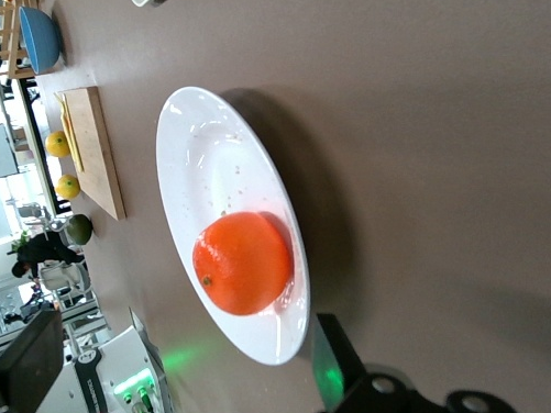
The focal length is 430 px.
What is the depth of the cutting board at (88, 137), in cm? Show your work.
Actual size: about 24.1 cm
Edges: (78, 88), (104, 210)
Apparent size = sqrt((104 - 78)^2 + (210 - 88)^2) = 125 px
Distance = focal length * actual size / apparent size = 430 * 24.1 / 125 = 82.9 cm
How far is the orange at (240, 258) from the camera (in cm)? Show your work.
Actual size: about 6.8 cm
Edges: (220, 218), (264, 307)
Apparent size = sqrt((264 - 220)^2 + (307 - 218)^2) = 99 px
Distance = focal length * actual size / apparent size = 430 * 6.8 / 99 = 29.5 cm
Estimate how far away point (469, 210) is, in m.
0.181
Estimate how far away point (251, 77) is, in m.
0.300
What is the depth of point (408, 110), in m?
0.195
